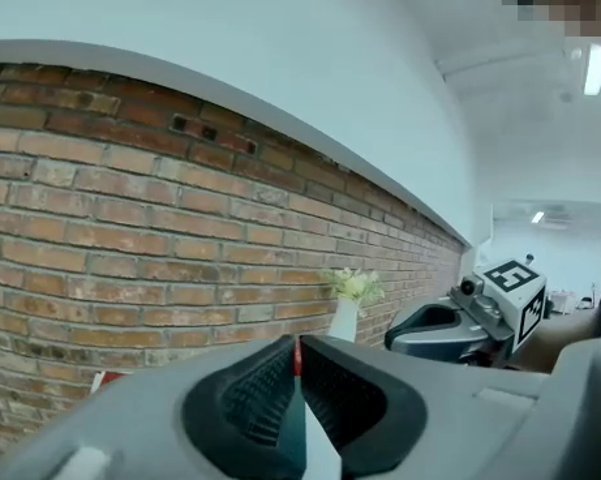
The picture puts the spot at pixel (x=236, y=176) at a depth of 490 mm.
The spot at pixel (x=443, y=241) is farther from the camera than the spot at pixel (x=360, y=196) by 831 mm.
When the spot at pixel (x=433, y=86) and the spot at pixel (x=219, y=308) are compared by distance to the camera, the closer is the spot at pixel (x=219, y=308).
In the comparison between the spot at pixel (x=247, y=85) and the spot at pixel (x=230, y=324), the closer to the camera is the spot at pixel (x=247, y=85).
A straight line from the spot at pixel (x=433, y=86) to the spot at pixel (x=443, y=241) would be 1301 mm long.
